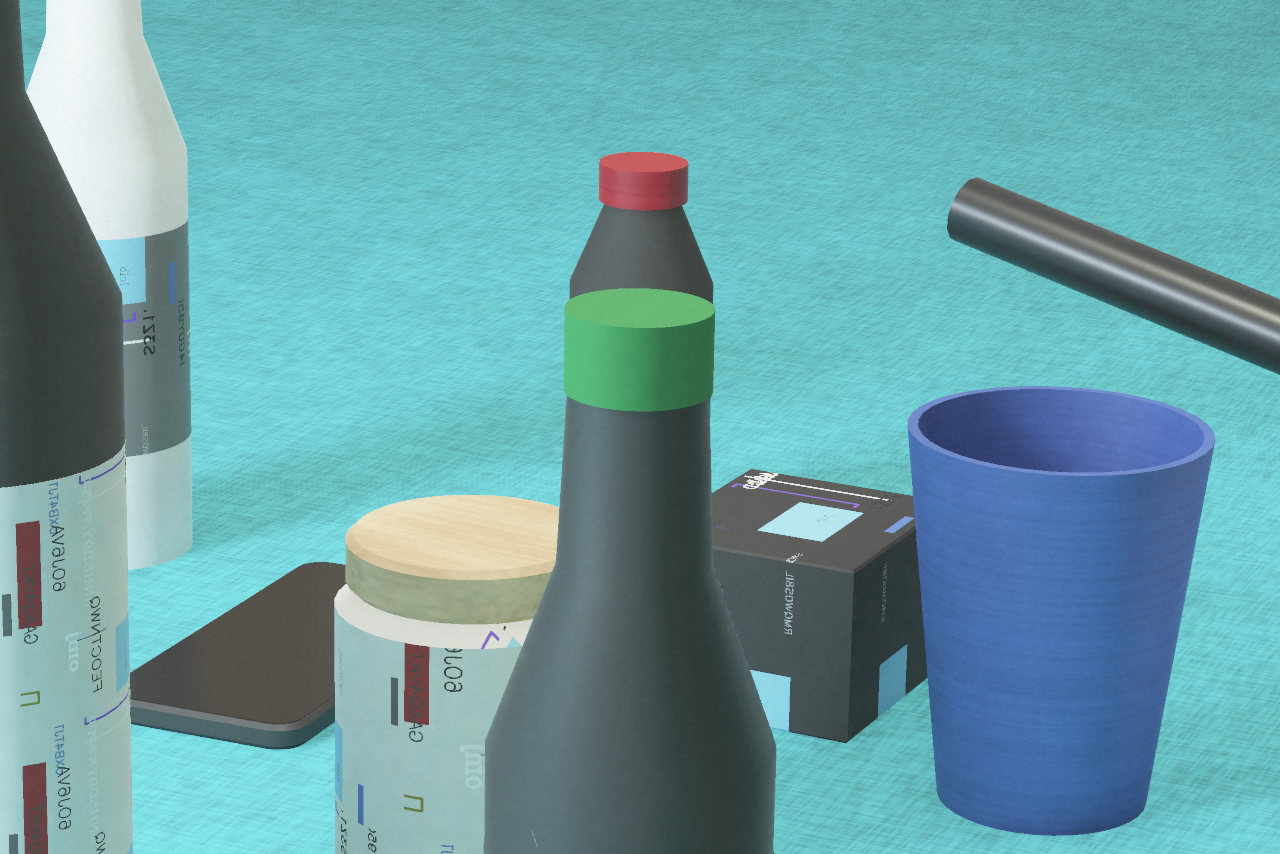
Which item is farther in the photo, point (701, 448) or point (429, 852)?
point (429, 852)

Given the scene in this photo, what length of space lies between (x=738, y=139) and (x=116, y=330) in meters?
1.05

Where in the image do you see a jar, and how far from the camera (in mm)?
[429, 663], 1030 mm

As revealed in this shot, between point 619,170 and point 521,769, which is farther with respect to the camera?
point 619,170

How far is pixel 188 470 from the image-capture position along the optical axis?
1.34 meters

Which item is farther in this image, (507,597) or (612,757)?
(507,597)

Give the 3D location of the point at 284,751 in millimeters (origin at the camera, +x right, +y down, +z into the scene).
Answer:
(-106, 97, 1172)

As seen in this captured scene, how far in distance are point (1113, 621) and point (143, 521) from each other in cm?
37.6

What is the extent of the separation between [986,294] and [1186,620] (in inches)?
16.29

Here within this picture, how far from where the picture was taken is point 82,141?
1.28m

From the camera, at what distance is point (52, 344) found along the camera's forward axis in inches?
36.30

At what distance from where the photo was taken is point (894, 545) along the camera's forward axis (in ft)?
3.93

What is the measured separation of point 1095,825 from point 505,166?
84.1cm

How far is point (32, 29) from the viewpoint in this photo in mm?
2203

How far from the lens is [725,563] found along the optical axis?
1189 millimetres

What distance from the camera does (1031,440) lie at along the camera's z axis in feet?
3.81

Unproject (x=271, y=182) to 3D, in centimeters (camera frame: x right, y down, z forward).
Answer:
(-17.5, -11.6, 186.4)

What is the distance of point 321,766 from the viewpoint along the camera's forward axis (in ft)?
3.81
